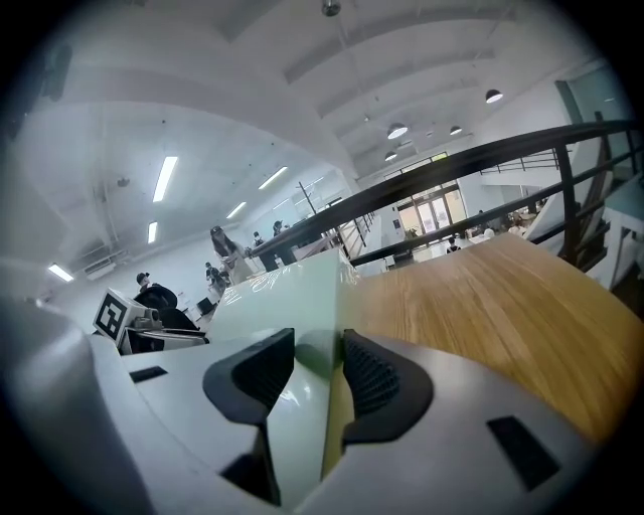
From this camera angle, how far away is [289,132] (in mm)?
1740

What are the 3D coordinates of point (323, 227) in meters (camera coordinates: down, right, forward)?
(-0.114, 0.014, 0.612)

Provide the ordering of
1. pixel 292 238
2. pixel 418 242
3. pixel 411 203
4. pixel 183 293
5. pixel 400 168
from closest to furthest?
1. pixel 418 242
2. pixel 292 238
3. pixel 183 293
4. pixel 400 168
5. pixel 411 203

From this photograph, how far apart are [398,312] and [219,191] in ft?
21.291

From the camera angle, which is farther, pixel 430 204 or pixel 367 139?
pixel 430 204

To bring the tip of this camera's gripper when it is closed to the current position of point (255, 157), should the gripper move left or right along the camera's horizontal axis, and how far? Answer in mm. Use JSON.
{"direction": "left", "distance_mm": 2021}

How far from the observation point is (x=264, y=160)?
4.479 m

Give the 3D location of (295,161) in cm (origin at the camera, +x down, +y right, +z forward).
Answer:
(-340.5, -88.7, 493.4)

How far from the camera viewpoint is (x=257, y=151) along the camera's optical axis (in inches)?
150.88

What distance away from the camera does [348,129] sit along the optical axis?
4.251m

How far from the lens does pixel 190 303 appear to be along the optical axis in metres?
4.593

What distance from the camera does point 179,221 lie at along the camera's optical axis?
181.01 inches

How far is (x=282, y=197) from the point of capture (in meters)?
6.029

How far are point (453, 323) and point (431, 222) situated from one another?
28.797ft

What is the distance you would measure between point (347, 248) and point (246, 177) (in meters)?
5.140

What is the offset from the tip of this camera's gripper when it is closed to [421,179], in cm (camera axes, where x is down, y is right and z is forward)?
(-30.1, 33.5, 30.4)

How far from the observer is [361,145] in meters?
5.375

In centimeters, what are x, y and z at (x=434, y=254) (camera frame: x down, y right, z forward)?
(-4.5, 563.8, 649.5)

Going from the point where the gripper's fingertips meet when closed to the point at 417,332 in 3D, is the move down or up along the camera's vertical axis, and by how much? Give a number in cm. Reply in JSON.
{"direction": "down", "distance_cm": 8.1}

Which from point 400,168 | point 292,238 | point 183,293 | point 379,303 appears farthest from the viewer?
point 400,168

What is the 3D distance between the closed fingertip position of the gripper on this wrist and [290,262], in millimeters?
673

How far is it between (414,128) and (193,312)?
437.53 inches

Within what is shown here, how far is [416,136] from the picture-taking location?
4.658 metres

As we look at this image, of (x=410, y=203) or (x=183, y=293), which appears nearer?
(x=183, y=293)

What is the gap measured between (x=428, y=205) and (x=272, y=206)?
761.7 cm

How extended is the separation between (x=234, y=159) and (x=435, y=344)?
5.264 m

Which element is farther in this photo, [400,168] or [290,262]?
[400,168]
